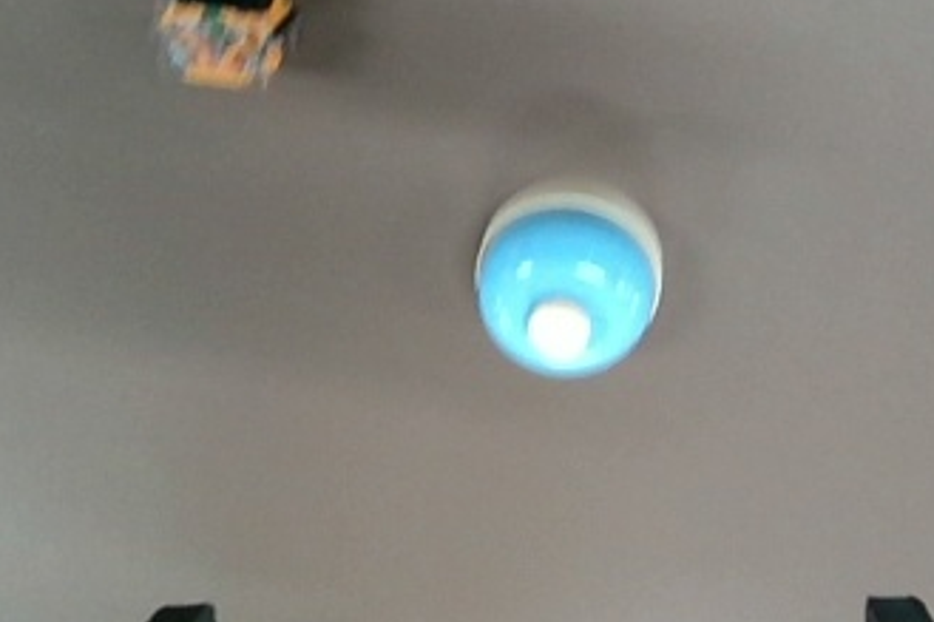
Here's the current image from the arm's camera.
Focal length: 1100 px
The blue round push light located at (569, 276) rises 37 mm from the table.
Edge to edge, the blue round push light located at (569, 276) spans 59 mm.
